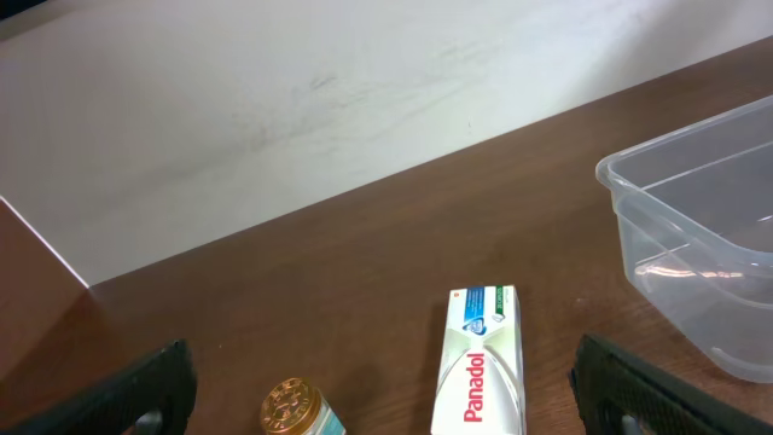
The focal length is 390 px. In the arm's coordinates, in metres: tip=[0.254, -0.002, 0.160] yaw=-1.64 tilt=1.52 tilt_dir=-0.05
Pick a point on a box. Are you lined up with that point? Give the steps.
Box: at (478, 396)
Going straight down, the gripper lands: below the picture
Gap right in the picture: about 0.009 m
Gap up in the picture: about 0.085 m
Picture right, in the arm's axes = (cos(yaw), sin(yaw)) = (cos(-1.64), sin(-1.64)) = (-0.069, -0.998)
Picture up, in the arm's axes = (-sin(yaw), cos(yaw)) = (0.998, -0.069)
Move = gap right * picture right + gap up * picture up = 0.009 * (-0.069, -0.998) + 0.085 * (0.998, -0.069) = (0.084, -0.015) m
Goal = tip + move = (0.254, -0.002) + (0.084, -0.015) = (0.338, -0.017) m
Length of the move = sqrt(0.084^2 + (-0.015)^2) = 0.085 m
Lined up (within 0.02 m)? 0.085 >= 0.02, so no
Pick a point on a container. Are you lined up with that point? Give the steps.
Container: at (296, 412)
Going straight down, the gripper lands: below the picture
Gap right in the picture: about -0.094 m
Gap up in the picture: about 0.077 m
Picture right, in the arm's axes = (cos(yaw), sin(yaw)) = (cos(-1.64), sin(-1.64)) = (-0.069, -0.998)
Picture up, in the arm's axes = (-sin(yaw), cos(yaw)) = (0.998, -0.069)
Move = gap right * picture right + gap up * picture up = -0.094 * (-0.069, -0.998) + 0.077 * (0.998, -0.069) = (0.083, 0.088) m
Goal = tip + move = (0.254, -0.002) + (0.083, 0.088) = (0.337, 0.086) m
Length of the move = sqrt(0.083^2 + 0.088^2) = 0.121 m
Lined up (within 0.02 m)? 0.121 >= 0.02, so no
